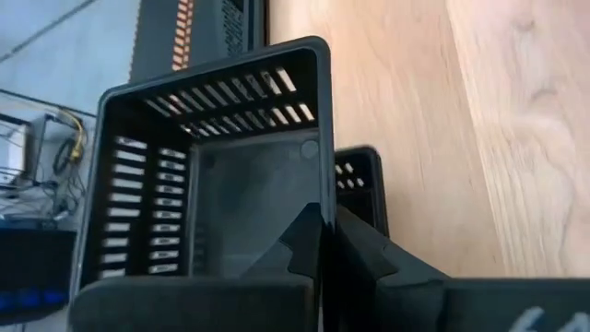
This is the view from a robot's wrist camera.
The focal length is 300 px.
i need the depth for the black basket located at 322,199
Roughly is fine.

9 centimeters

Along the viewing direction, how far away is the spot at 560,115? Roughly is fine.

17 centimeters

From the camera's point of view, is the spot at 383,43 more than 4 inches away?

yep

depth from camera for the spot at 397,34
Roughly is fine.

23 centimeters

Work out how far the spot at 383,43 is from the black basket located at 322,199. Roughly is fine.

18 centimeters

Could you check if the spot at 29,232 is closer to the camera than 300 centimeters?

yep

